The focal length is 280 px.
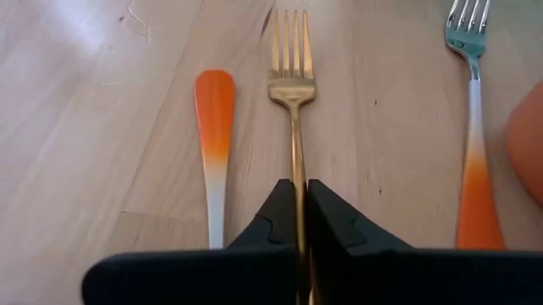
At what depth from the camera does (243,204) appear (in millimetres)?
110

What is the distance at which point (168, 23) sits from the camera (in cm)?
15.9

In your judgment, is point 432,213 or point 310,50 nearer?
point 432,213

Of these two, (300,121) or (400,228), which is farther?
(300,121)

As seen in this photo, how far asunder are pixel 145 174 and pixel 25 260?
0.162 ft

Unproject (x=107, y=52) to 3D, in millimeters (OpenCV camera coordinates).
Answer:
(-88, -55, 148)

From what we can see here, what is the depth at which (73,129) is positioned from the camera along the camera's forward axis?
12.4 cm

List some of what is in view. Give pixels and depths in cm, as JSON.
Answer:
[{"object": "gold fork", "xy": [292, 89], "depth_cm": 13.5}]

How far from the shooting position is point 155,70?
0.465 ft

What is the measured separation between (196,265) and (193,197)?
3.11 inches

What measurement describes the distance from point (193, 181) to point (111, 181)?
34 millimetres

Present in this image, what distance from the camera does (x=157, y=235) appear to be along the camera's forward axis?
10.3cm

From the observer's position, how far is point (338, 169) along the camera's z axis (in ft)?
0.39

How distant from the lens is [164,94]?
13.5 cm

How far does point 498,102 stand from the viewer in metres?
0.14

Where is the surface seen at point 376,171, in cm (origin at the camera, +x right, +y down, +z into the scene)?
(4.5, 0.8, 11.8)

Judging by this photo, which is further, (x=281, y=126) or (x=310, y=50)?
(x=310, y=50)

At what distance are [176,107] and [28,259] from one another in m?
0.08
